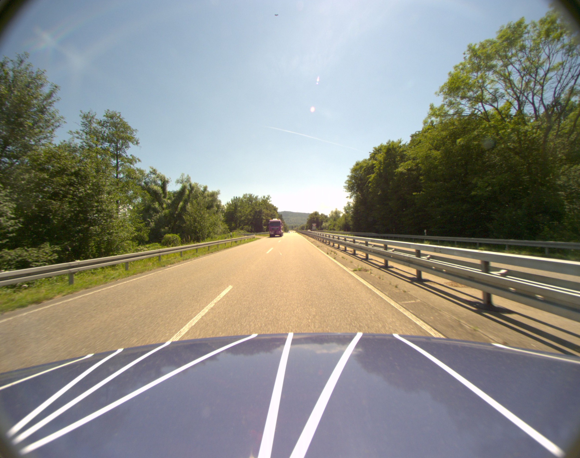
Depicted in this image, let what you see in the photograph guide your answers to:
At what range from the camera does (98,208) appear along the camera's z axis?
10.1 meters

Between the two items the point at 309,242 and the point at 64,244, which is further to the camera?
the point at 309,242

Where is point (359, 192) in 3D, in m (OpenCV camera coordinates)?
(14.58, -8.18, 43.41)

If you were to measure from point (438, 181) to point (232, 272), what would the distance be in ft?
90.9

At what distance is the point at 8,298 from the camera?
5.68 metres

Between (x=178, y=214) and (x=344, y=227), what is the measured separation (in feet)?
163

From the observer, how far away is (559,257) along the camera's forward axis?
33.8ft

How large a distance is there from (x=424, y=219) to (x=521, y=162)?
1161 centimetres

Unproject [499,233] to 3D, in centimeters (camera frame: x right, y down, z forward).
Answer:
(1675, 16, 1640)

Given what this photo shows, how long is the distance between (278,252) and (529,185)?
20.7 metres

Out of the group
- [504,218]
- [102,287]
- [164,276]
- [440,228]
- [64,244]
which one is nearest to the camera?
[102,287]

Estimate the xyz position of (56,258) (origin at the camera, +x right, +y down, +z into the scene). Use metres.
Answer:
(-9.50, 1.11, 8.25)

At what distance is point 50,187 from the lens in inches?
319

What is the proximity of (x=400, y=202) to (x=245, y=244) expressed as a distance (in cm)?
2140

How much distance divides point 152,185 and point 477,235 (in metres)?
52.3

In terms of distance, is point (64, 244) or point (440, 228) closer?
point (64, 244)

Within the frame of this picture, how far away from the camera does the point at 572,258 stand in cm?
1108

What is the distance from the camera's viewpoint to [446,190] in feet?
79.0

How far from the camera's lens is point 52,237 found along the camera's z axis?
8.25 metres

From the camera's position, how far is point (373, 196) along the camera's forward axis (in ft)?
114

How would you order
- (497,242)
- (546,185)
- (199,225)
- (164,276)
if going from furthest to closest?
(199,225)
(546,185)
(497,242)
(164,276)

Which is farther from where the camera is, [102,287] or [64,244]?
[64,244]

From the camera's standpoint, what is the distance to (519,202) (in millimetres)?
15467
